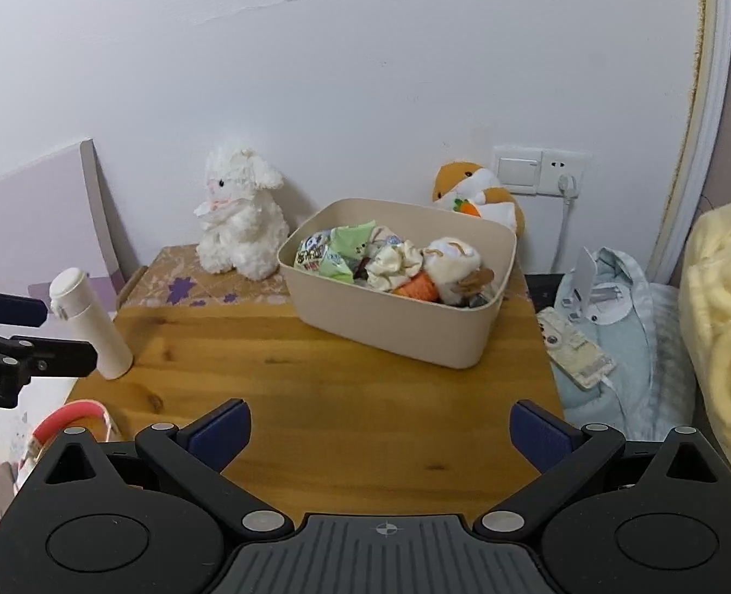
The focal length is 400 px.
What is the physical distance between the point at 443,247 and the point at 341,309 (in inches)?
6.59

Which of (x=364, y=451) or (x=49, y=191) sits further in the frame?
(x=49, y=191)

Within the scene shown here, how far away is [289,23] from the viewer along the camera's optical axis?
0.527 metres

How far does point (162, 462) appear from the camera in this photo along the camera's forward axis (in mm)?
71

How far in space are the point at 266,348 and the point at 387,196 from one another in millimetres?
352

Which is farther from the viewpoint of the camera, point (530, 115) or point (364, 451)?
point (530, 115)

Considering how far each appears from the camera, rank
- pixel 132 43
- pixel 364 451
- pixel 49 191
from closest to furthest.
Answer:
1. pixel 364 451
2. pixel 132 43
3. pixel 49 191

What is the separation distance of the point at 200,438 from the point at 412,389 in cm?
41.9

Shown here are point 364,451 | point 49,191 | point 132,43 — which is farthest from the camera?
point 49,191

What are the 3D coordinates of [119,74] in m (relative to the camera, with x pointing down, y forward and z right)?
(-0.418, 0.572, -0.466)

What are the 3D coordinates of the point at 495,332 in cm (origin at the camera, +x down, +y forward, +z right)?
(5.0, 55.2, 18.3)

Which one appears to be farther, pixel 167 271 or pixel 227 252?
pixel 167 271

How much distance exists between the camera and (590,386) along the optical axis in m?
0.512

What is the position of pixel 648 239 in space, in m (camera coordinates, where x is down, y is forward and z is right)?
(-0.130, 0.715, 0.608)

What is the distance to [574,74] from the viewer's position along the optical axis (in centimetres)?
53.2

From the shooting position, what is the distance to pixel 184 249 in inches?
31.81

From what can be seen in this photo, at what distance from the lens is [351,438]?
0.449 meters

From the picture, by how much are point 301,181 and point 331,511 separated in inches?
21.88

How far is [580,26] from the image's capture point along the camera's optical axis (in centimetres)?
47.4

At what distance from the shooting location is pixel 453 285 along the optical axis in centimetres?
49.9

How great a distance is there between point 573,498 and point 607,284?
683 mm

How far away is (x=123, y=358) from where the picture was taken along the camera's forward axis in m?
0.545

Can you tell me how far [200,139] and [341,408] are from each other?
1.775 feet
